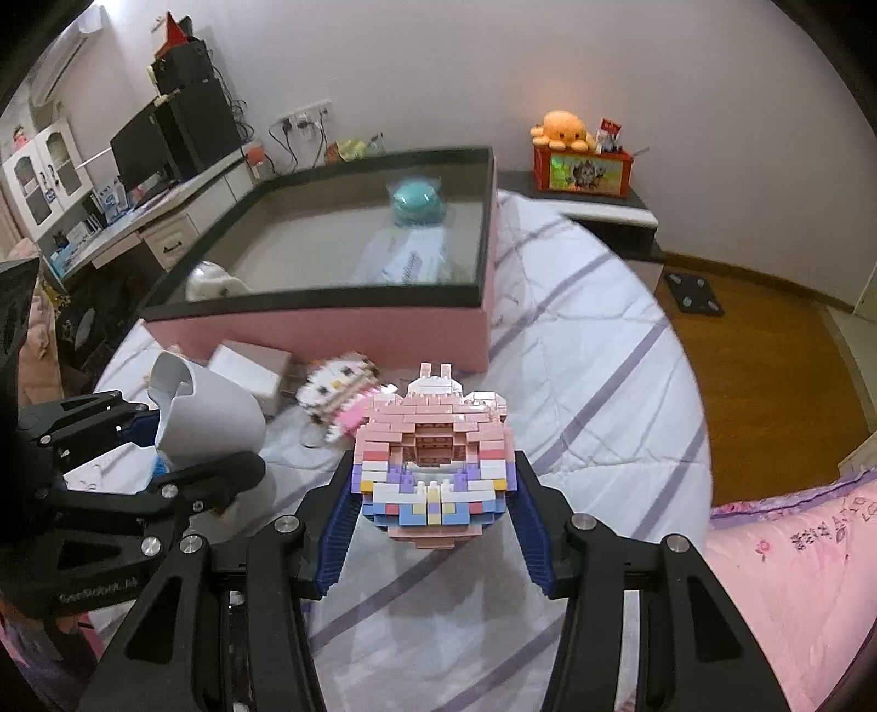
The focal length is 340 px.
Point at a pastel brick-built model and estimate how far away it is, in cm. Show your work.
Location: (433, 453)
Opposite edges: (354, 456), (513, 456)
Span in pixels = 513 − 354 = 159 px
Physical span ≈ 4.8 cm
Depth = focal length × physical span / span in pixels = 340 × 4.8 / 159 = 10.3 cm
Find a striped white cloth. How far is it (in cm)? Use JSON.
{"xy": [589, 364], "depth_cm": 17.5}
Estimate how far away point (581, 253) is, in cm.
23.7
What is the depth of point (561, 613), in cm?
10.4
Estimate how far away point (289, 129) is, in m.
1.002
